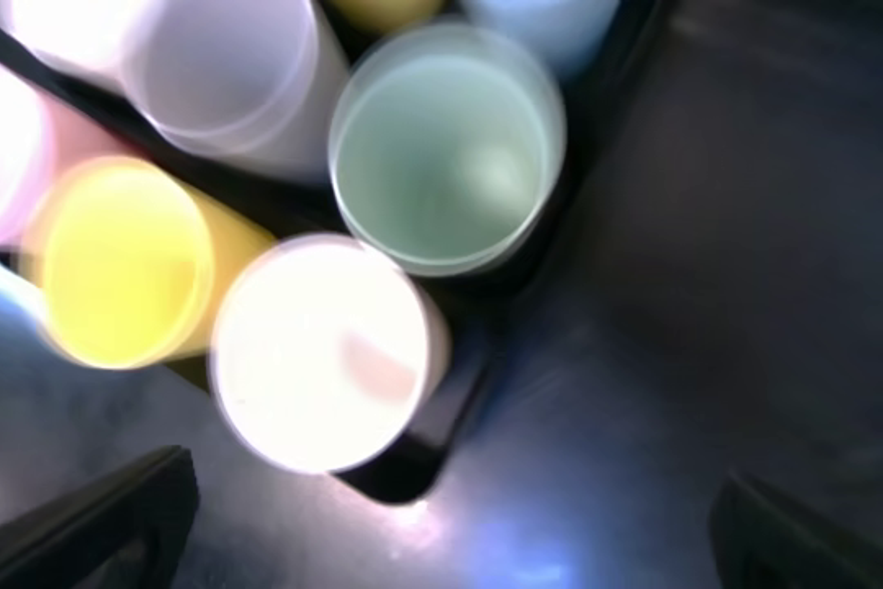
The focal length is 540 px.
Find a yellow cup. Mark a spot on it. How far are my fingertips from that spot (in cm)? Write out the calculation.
Where the fingertips would meet: pixel (453, 489), depth: about 9.7 cm
Yellow cup: pixel (139, 251), depth: about 24.1 cm
Ahead = object depth - fingertip depth = 24.1 - 9.7 = 14.4 cm
Right of the fingertips: about -14.2 cm
Down from the fingertips: about -5.7 cm
Straight-line distance = sqrt(ahead^2 + right^2 + down^2) = sqrt(14.4^2 + (-14.2)^2 + (-5.7)^2) = 21.0 cm
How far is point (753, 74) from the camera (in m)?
0.255
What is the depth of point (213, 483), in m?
0.286
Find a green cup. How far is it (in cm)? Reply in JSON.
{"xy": [448, 128], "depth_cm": 22.2}
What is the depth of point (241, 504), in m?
0.282
